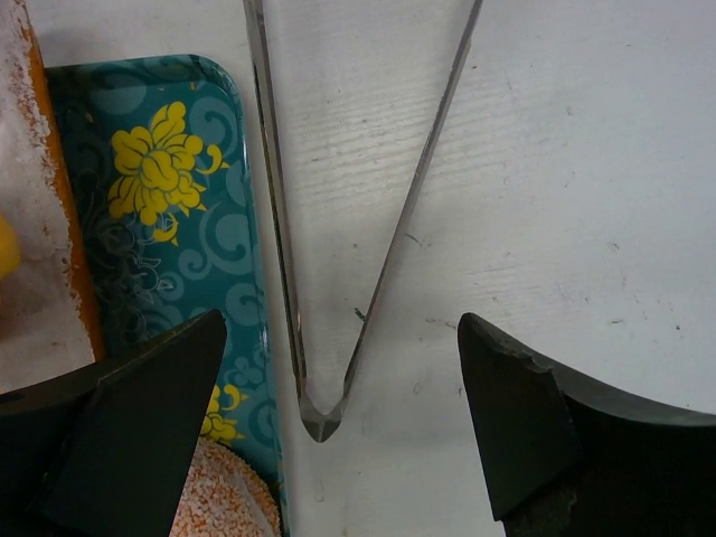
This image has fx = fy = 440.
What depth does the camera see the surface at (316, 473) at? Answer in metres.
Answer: 0.238 m
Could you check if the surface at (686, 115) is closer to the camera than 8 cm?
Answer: nope
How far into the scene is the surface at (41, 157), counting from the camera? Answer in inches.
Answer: 6.0 in
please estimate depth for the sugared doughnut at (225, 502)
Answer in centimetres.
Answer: 19.3 cm
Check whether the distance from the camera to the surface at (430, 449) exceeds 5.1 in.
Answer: yep
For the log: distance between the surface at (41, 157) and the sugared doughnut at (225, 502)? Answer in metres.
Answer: 0.157 m
